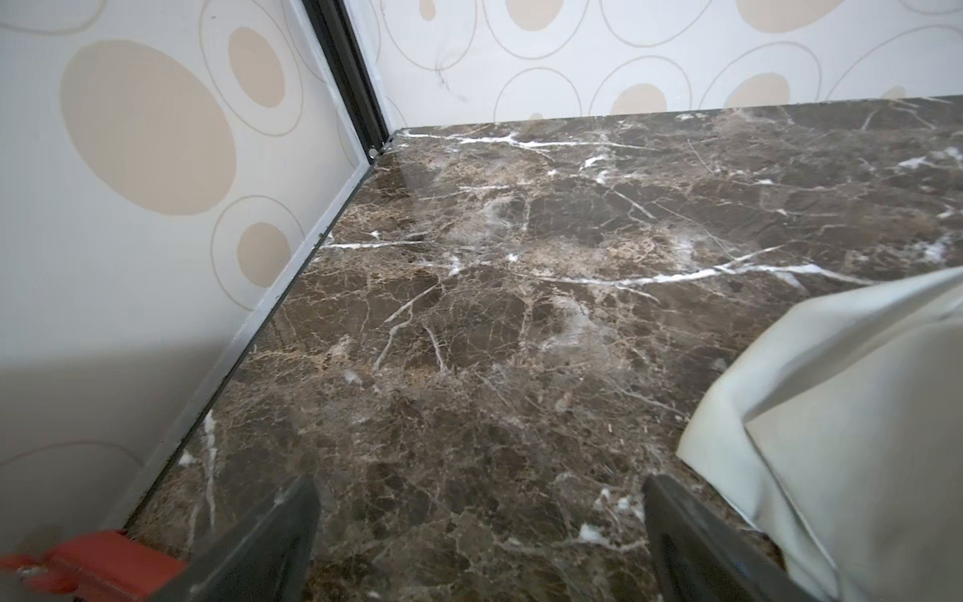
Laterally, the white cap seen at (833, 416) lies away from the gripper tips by 13.1 cm right.
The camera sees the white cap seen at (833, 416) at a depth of 12.4 cm.
